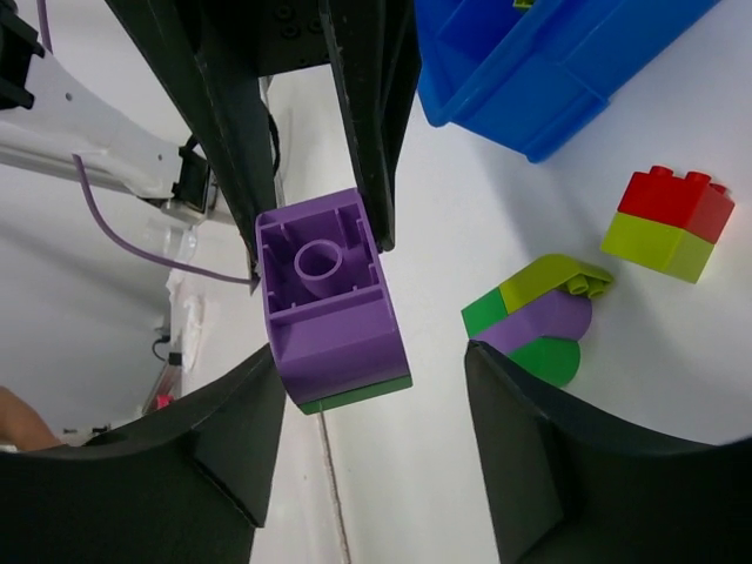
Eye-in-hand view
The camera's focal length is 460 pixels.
Which is longer, physically speaking: the green brick at (487, 310) or the red lego at (693, 205)? The red lego.
Moving the red lego at (693, 205) toward the purple brick at (335, 340): is that a move to the left or to the right in this view? Left.
which way would the yellow-green lego at (666, 249) have to go, left or right, to be in the middle of the frame horizontally? Left.
The purple brick at (335, 340) stays put; to reach it, must the red lego at (693, 205) move farther from the camera or closer to it? Closer.
